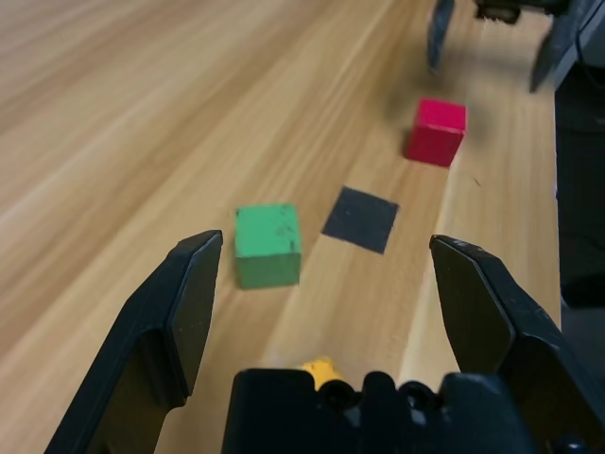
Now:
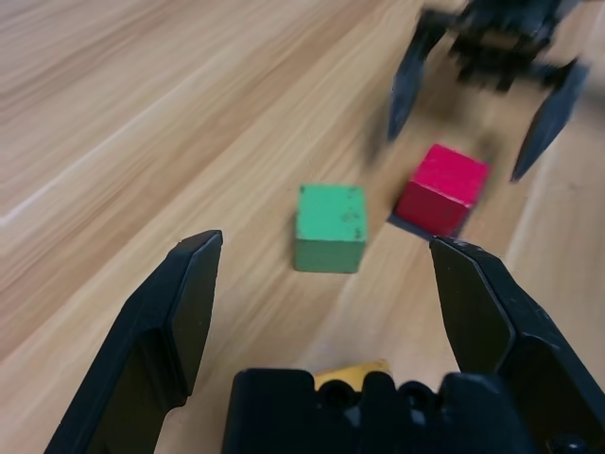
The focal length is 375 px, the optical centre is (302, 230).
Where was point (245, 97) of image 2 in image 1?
[178, 133]
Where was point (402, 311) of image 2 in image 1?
[344, 312]
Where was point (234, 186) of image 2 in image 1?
[175, 217]
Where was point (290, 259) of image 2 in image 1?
[235, 278]
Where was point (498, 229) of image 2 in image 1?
[422, 227]
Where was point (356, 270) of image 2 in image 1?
[298, 281]
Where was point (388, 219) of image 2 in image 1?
[322, 231]
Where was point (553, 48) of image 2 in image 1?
[451, 68]
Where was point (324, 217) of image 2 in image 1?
[261, 234]
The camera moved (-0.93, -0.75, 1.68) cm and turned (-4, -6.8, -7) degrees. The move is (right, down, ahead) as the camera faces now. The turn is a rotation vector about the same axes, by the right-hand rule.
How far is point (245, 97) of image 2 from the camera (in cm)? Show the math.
In image 1: (178, 133)
Lens distortion: small
With the camera's turn undone = (178, 133) rotated by (4, 6.8, 7) degrees = (238, 96)
Disparity in x = 238 - 245 = -7 px, too small to triangulate
Depth ≈ 32.5 cm
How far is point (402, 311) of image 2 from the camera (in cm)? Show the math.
In image 1: (344, 312)
Lens distortion: small
With the camera's turn undone = (344, 312) rotated by (4, 6.8, 7) degrees = (380, 293)
Disparity in x = 380 - 402 = -22 px
Pixels from centre = 380 - 302 = 78 px
Depth = (focal length × move right - pixels from centre × move ahead) / disparity = (375 × (-0.93) - 78 × 1.68) / (-22) = (-348.75 - 131.04) / (-22) = -479.79 / (-22) = 21.8 cm
